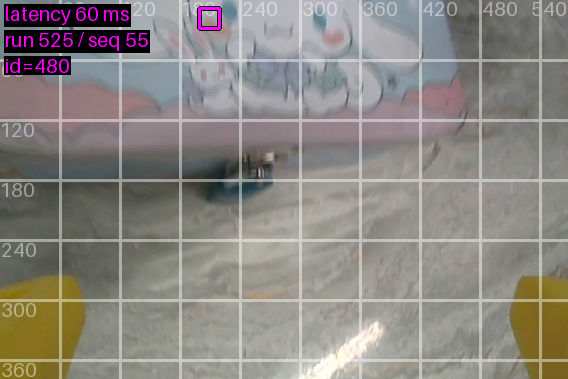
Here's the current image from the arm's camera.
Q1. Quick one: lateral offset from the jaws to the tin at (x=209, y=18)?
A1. Left by 2.8 centimeters

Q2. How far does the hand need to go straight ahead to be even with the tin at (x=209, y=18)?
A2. 7.4 centimeters

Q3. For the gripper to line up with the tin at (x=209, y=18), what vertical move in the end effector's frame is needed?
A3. Up by 4.7 centimeters

